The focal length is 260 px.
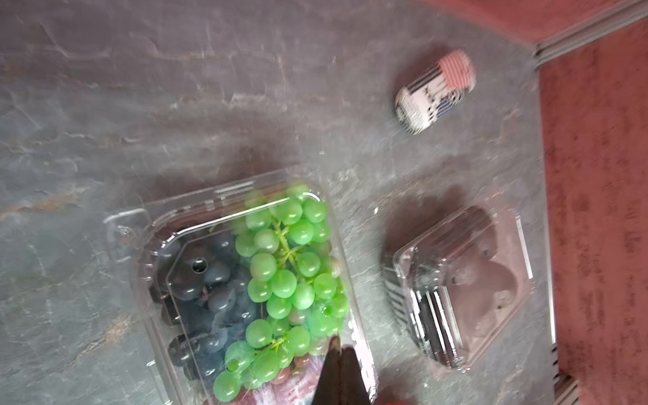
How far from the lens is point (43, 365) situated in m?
0.195

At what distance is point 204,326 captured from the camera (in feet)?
0.581

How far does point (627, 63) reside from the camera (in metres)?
0.482

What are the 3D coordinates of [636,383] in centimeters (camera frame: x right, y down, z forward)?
(64.4, 34.8, 48.4)

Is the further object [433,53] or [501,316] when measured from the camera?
[433,53]

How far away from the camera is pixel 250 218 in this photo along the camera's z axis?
0.652 feet

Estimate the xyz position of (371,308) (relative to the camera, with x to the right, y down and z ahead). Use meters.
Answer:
(0.060, 0.125, 0.322)

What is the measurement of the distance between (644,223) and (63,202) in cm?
85.6

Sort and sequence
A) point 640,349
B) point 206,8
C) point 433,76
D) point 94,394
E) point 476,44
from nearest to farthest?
point 94,394 → point 206,8 → point 433,76 → point 476,44 → point 640,349

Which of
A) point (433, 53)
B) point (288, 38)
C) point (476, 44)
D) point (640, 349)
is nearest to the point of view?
point (288, 38)

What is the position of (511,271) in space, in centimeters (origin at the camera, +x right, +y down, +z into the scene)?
(25.5, 8.8, 33.7)

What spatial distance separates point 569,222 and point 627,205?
100mm

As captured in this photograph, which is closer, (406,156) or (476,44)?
(406,156)

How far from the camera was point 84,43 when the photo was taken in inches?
8.56

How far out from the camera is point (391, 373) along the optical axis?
0.331 m

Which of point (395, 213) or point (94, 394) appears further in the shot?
point (395, 213)

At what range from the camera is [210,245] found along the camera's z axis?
0.610 ft

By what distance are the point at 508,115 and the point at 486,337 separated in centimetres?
39.7

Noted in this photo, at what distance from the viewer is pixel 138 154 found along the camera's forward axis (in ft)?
0.745

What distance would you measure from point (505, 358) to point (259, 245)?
51.3cm

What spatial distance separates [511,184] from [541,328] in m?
0.296

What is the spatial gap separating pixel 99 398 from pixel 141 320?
5.7 centimetres

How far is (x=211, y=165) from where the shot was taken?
25.1 centimetres
